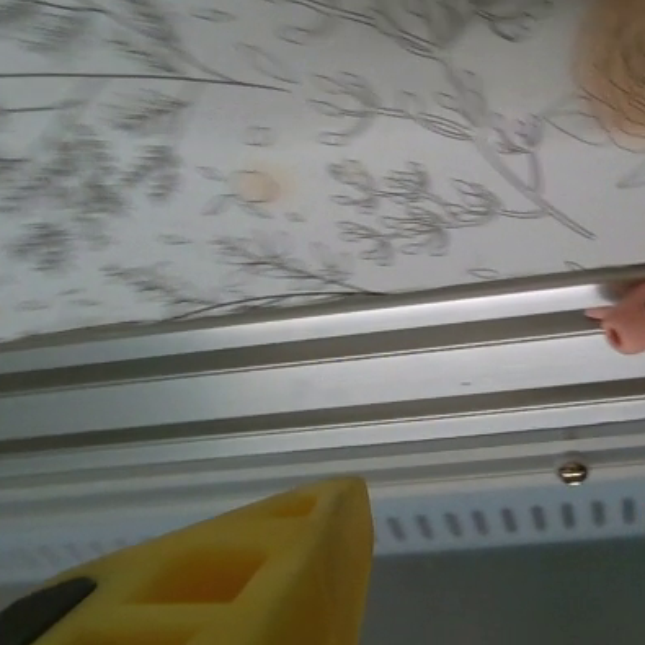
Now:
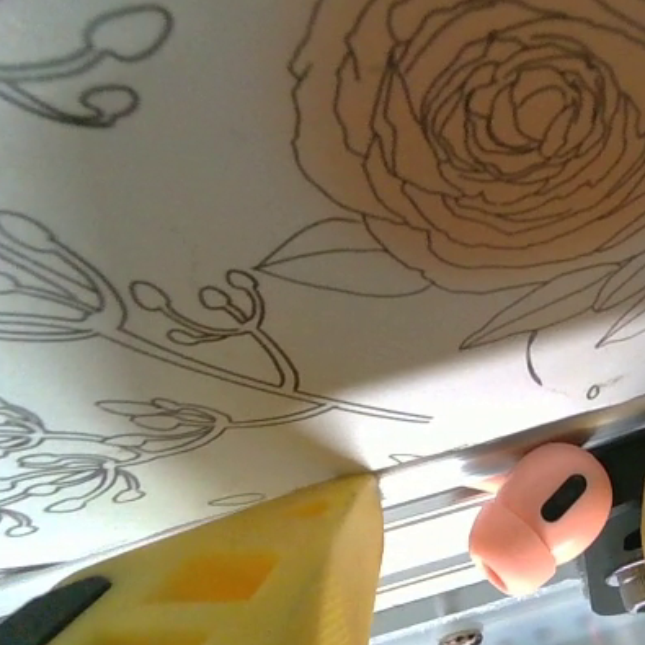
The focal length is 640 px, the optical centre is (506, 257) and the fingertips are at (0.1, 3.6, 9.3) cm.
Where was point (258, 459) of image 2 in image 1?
[504, 243]
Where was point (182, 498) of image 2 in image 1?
[460, 263]
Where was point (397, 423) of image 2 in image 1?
[576, 235]
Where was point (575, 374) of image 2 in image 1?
out of view
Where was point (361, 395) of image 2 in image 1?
[565, 209]
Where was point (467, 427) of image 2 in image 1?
[611, 251]
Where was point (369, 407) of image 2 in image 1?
[567, 218]
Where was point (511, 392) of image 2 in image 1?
[638, 228]
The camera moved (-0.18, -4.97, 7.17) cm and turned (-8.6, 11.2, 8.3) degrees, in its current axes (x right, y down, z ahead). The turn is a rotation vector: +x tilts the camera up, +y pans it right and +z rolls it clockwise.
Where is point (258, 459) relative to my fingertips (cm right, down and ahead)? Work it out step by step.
Same point in image 1: (504, 243)
Lens distortion: small
With the camera's turn undone = (504, 243) rotated by (8.6, -11.2, -8.3) degrees = (367, 154)
Disparity in y = 154 - 459 = -305 px
Pixels from centre = 154 - 257 = -103 px
Depth = (focal length * move down - pixels from centre * move ahead) / disparity = (640 * (-4.97) - (-103) * 7.17) / (-305) = (-3180.8 - (-738.51)) / (-305) = -2442.29 / (-305) = 8.0 cm
Right of the camera = (x - centre x) * depth / focal length = (258 - 506) * 8.0 / 640 = -3.1 cm
Down from the camera = (y - centre y) * depth / focal length = (459 - 257) * 8.0 / 640 = 2.5 cm
Offset = (right, down, depth) - fingertips = (-3.1, 2.5, 8.0) - (0.1, 3.6, 9.3) = (-3.2, -1.1, -1.3) cm
Would the fingertips close on that exact spot? maybe
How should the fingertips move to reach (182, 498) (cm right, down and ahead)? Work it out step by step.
Same point in image 1: (460, 263)
Lens distortion: small
With the camera's turn undone = (460, 263) rotated by (8.6, -11.2, -8.3) degrees = (324, 181)
Disparity in y = 181 - 498 = -317 px
Pixels from centre = 181 - 257 = -76 px
Depth = (focal length * move down - pixels from centre * move ahead) / disparity = (640 * (-4.97) - (-76) * 7.17) / (-317) = (-3180.8 - (-544.92)) / (-317) = -2635.88 / (-317) = 8.3 cm
Right of the camera = (x - centre x) * depth / focal length = (182 - 506) * 8.3 / 640 = -4.2 cm
Down from the camera = (y - centre y) * depth / focal length = (498 - 257) * 8.3 / 640 = 3.1 cm
Offset = (right, down, depth) - fingertips = (-4.2, 3.1, 8.3) - (0.1, 3.6, 9.3) = (-4.3, -0.5, -1.0) cm
Would the fingertips close on that exact spot? maybe
